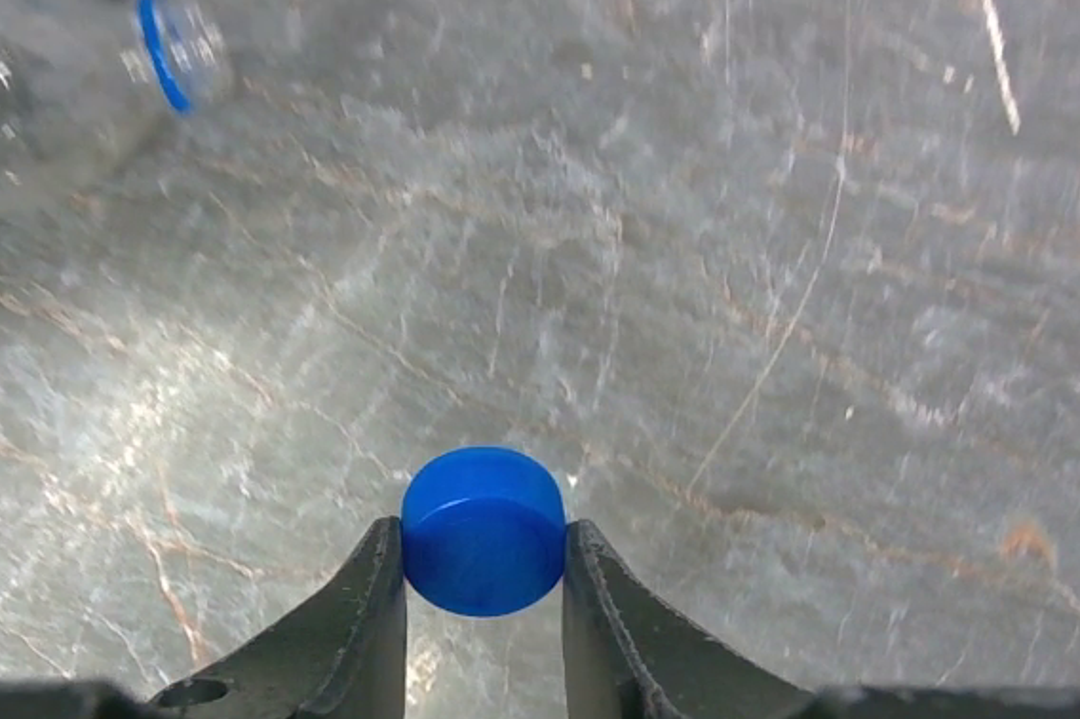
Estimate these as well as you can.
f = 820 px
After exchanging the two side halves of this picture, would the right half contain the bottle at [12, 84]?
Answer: yes
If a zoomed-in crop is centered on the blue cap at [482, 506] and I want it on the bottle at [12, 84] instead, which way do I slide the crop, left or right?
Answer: left
